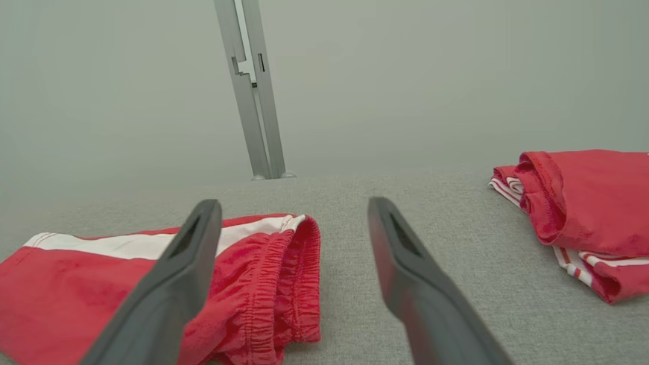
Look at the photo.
Distance of the garment at <88, 286> relative to the spot at <631, 211>, in cm? Tell me briefly.
Around 43.4 cm.
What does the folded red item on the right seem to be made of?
Fabric
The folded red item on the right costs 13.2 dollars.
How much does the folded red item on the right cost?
The folded red item on the right costs 13.2 dollars.
Find which of the point at <605, 29> and the point at <510, 278> lies farther from the camera. Tell me briefly.
It's the point at <605, 29>.
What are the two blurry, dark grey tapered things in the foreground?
Gripper fingers
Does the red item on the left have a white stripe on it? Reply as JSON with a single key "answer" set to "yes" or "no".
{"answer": "yes"}
Report the depth value at the spot at <631, 211>. (Unit: cm) Tell me briefly.
It's 30.5 cm away.
